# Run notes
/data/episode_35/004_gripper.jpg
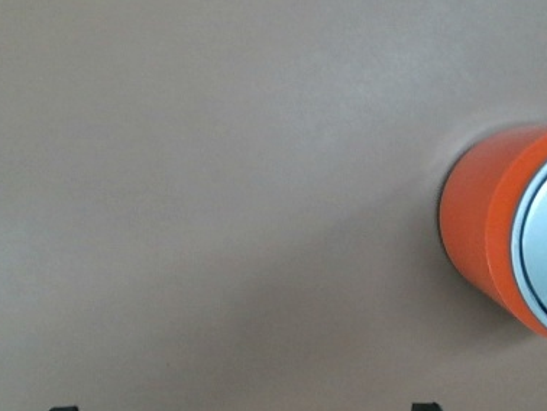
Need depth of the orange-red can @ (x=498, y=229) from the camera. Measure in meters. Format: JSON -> {"result_m": 0.411}
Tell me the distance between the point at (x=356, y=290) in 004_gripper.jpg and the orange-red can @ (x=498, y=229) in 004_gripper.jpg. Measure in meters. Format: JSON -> {"result_m": 0.223}
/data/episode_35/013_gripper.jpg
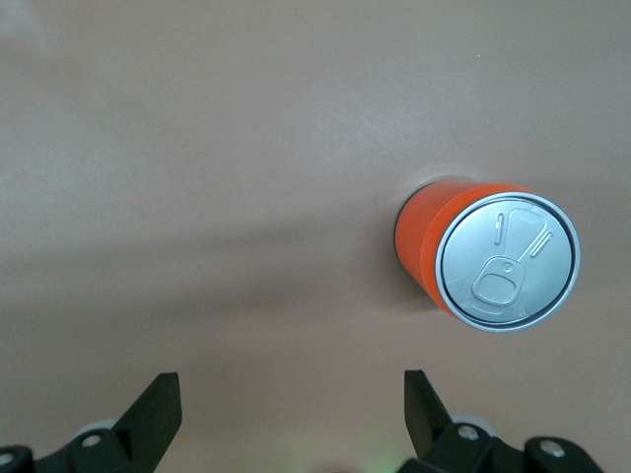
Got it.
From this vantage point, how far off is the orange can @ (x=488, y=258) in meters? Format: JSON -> {"result_m": 0.432}
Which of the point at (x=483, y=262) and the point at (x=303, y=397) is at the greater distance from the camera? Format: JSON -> {"result": "point at (x=303, y=397)"}
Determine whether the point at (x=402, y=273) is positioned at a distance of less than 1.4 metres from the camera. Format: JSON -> {"result": true}
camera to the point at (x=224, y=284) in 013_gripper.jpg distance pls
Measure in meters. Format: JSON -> {"result_m": 0.654}
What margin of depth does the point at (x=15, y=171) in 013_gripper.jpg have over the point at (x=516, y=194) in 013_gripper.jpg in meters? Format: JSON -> {"result_m": 0.207}
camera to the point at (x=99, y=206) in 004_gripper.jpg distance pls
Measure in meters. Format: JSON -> {"result_m": 0.623}
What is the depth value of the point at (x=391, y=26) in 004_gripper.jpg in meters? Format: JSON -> {"result_m": 0.577}
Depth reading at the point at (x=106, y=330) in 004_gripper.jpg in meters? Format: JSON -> {"result_m": 0.636}
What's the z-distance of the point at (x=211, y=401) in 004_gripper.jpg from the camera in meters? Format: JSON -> {"result_m": 0.634}
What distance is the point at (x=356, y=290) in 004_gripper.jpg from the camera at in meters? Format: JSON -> {"result_m": 0.607}
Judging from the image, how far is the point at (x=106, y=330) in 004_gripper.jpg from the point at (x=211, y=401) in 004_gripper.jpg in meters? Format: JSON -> {"result_m": 0.144}
